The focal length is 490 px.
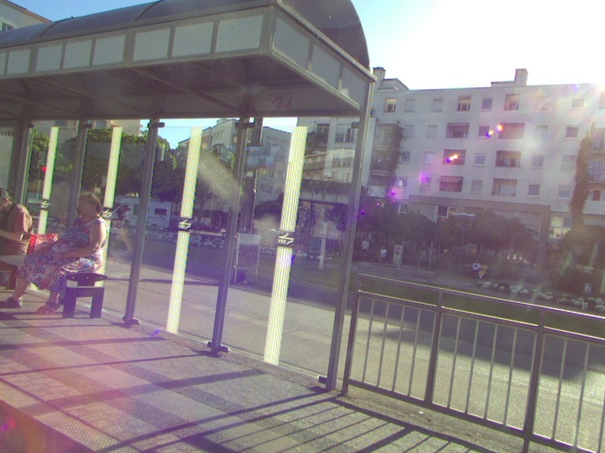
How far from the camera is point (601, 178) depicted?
46.4 m

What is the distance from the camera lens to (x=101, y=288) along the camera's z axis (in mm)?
5862

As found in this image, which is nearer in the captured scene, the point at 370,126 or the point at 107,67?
the point at 107,67

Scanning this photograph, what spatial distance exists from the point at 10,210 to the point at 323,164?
55729mm

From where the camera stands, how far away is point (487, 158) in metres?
50.7

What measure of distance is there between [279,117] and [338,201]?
30302 millimetres

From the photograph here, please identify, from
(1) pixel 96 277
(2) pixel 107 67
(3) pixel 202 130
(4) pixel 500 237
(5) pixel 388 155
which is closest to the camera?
(2) pixel 107 67

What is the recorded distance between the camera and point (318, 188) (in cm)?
3475

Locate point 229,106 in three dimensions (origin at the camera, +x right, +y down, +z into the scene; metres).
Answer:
(-0.72, -1.13, 4.95)

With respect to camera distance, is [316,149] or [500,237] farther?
[316,149]

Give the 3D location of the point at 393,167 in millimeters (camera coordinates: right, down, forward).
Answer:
(10423, -6481, 55960)

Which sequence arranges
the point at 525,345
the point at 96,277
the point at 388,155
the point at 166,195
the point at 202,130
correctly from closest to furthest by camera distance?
the point at 202,130 < the point at 96,277 < the point at 525,345 < the point at 166,195 < the point at 388,155

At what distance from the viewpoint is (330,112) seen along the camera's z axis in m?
4.24

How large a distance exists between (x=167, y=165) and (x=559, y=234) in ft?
126

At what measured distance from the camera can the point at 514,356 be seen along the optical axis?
7874 millimetres

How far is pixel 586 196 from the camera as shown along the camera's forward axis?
45.3m

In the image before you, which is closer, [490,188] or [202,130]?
[202,130]

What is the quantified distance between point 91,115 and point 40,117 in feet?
3.73

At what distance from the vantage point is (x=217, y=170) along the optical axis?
78.3 meters

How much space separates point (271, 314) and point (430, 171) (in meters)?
48.5

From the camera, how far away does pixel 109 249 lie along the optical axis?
5898 millimetres

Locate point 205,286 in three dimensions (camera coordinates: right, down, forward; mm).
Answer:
(-2213, 1331, 11483)

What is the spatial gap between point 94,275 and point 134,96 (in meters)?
1.99
